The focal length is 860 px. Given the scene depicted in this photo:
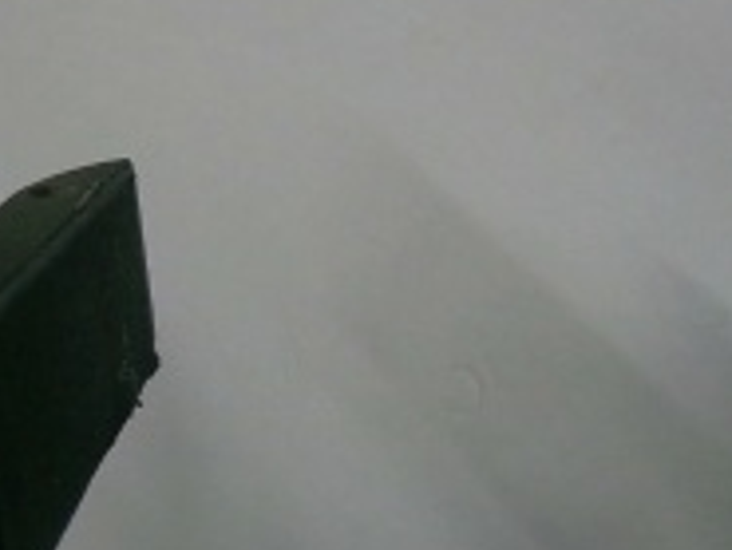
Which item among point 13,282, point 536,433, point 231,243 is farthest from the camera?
point 231,243

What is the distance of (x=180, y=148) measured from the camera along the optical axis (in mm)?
163

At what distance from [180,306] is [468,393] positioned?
52 mm

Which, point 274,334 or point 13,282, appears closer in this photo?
point 13,282

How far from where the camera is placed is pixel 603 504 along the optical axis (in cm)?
11.7

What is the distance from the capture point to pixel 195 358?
0.14m

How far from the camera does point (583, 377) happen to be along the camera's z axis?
12.5 centimetres

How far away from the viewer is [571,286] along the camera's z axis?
131 millimetres

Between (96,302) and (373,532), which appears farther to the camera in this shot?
(373,532)

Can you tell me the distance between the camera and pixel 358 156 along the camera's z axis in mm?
151

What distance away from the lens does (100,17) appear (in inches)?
7.17

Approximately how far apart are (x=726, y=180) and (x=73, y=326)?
0.10m

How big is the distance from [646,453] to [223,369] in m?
0.07

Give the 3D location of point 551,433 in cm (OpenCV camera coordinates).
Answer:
(2.7, 2.3, 12.3)

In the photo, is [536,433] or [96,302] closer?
[96,302]

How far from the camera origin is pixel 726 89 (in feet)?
0.45

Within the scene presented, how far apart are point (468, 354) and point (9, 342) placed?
74 mm

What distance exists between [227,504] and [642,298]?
0.228ft

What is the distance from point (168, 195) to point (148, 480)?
0.05 m

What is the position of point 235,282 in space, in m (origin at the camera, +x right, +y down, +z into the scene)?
(-0.022, 0.001, 0.148)

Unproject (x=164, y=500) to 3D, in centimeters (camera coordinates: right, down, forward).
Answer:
(-3.1, 3.4, 13.6)

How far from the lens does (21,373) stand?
7.4 centimetres

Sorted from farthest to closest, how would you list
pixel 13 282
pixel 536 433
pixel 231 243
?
pixel 231 243, pixel 536 433, pixel 13 282
